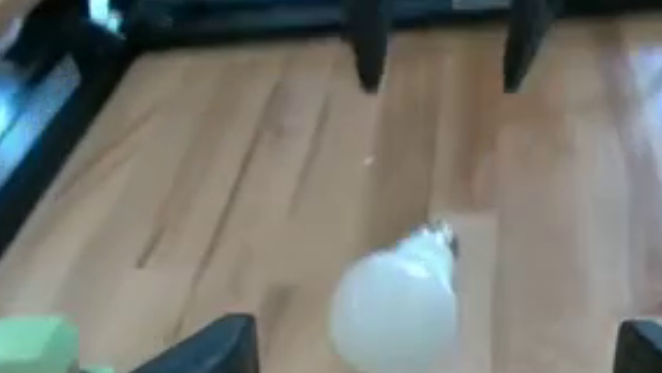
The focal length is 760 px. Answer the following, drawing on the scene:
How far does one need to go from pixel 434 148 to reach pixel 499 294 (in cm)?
14.0

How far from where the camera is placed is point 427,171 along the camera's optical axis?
48.5 cm

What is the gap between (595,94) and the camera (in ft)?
1.706

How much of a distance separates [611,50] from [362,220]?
0.247m

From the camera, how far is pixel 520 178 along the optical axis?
46.3 centimetres

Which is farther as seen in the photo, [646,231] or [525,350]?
[646,231]

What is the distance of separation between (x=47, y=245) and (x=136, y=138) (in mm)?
119

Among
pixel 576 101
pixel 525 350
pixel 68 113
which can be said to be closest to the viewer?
pixel 525 350

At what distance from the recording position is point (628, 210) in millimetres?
424

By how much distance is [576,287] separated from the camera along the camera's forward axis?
1.265 feet

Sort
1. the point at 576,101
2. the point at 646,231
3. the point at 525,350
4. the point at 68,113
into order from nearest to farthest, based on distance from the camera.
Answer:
the point at 525,350, the point at 646,231, the point at 576,101, the point at 68,113

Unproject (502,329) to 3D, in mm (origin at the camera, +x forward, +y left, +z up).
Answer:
(374, -86, -72)

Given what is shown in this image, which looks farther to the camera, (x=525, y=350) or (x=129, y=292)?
(x=129, y=292)

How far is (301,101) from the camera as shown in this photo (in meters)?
0.581

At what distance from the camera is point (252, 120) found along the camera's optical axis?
0.572 meters

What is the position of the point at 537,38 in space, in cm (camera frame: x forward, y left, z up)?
(31.2, -8.5, 6.1)

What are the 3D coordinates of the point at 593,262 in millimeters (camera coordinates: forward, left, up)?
(398, -140, -41)

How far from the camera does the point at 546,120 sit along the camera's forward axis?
1.658 ft

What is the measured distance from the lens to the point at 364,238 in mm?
445

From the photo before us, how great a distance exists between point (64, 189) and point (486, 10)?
35.1 centimetres

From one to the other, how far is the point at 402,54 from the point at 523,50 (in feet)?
0.988

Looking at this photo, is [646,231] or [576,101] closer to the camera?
[646,231]

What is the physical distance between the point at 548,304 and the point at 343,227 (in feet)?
0.438
